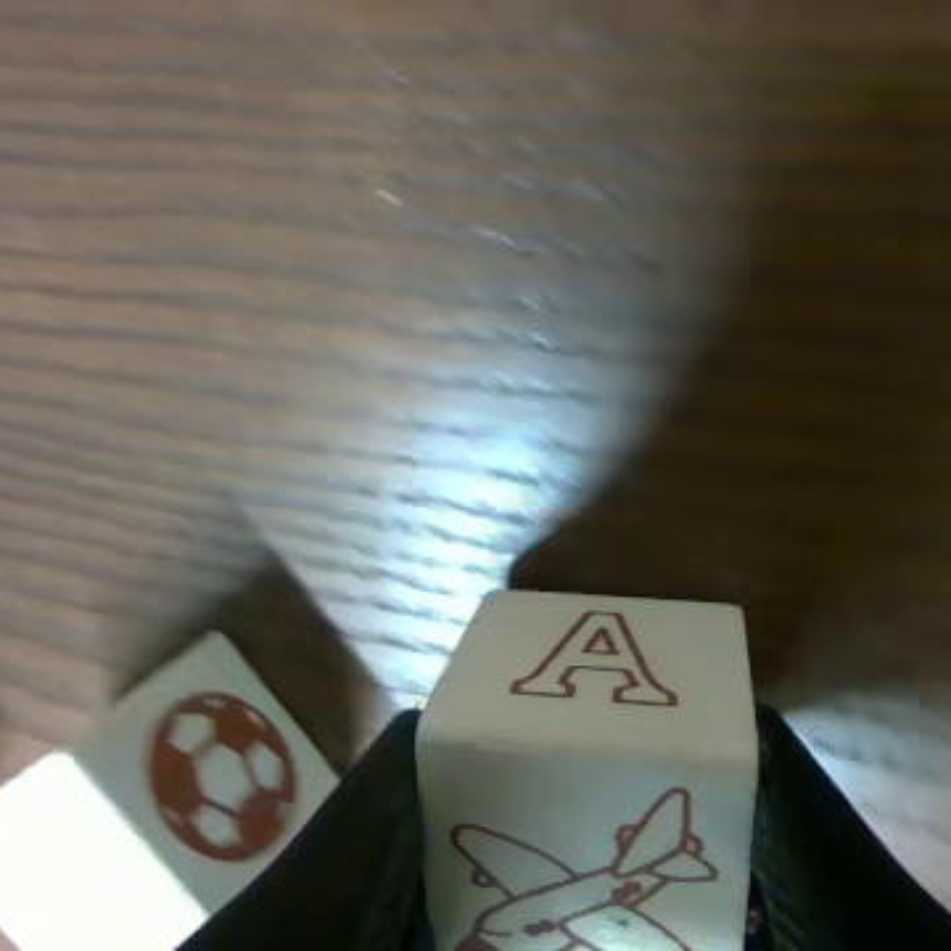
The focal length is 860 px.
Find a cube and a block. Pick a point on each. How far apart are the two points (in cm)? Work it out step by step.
Cube: pixel (133, 830), depth ~ 9.4 cm
Block: pixel (590, 727), depth ~ 7.8 cm
Gap in the image plane ~ 5.3 cm
Depth gap = 9.4 - 7.8 = 1.6 cm
Distance = sqrt(gap in the image plane**2 + depth gap**2) = sqrt(5.3**2 + 1.6**2) = 5.5 cm
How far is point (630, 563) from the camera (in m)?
0.102
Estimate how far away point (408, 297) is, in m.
0.099
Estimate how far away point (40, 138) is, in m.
0.104
